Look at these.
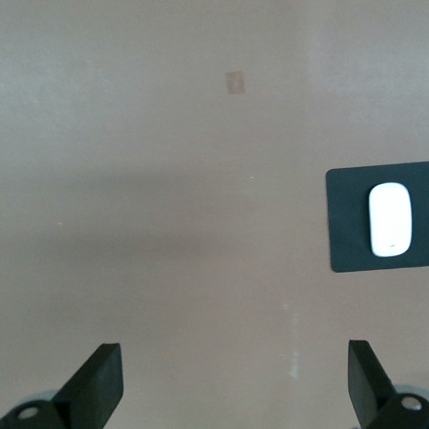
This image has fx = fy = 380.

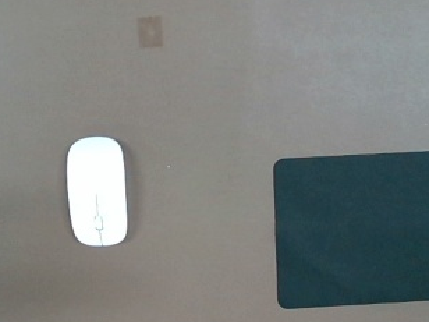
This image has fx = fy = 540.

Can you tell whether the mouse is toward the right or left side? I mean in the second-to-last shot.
right
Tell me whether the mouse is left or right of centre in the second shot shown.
left
